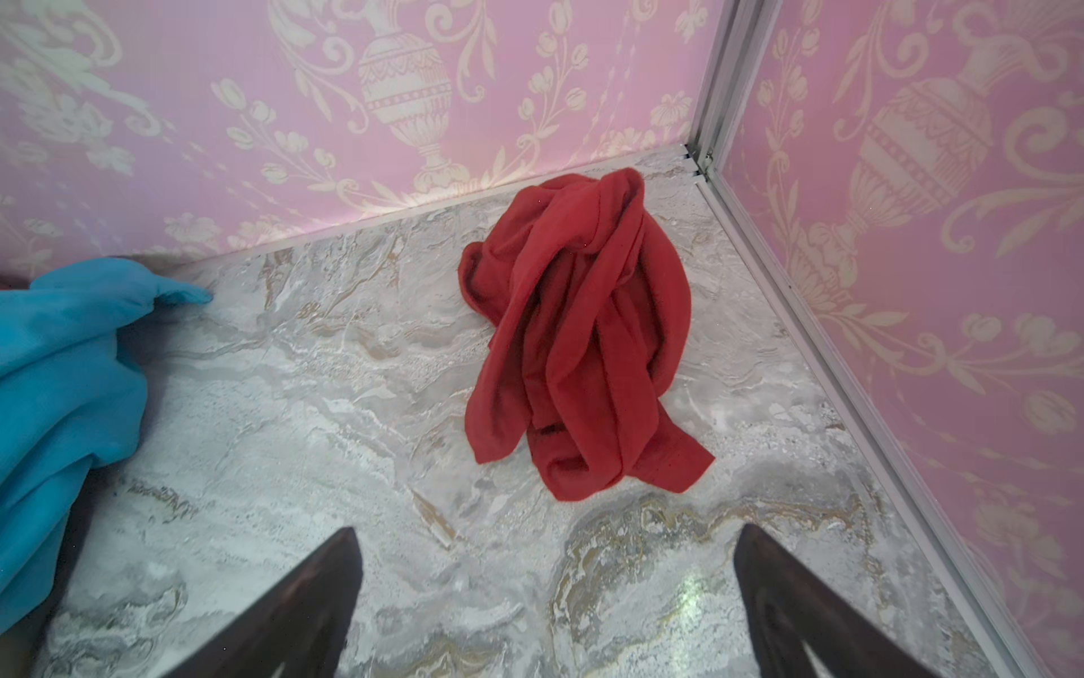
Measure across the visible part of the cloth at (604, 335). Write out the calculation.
Real size ≈ 14.4 cm
Edge pixels: (489, 352), (689, 324)
Size in the image = sqrt((689 - 489)^2 + (352 - 324)^2) = 202 px
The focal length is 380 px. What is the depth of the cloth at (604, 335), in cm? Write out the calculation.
Depth = focal length * real size / size in the image = 380 * 14.4 / 202 = 27.1 cm
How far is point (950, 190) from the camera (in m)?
0.25
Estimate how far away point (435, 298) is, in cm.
37.9
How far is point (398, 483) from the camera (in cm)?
29.8
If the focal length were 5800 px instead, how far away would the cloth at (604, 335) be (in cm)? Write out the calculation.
Depth = focal length * real size / size in the image = 5800 * 14.4 / 202 = 413.5 cm
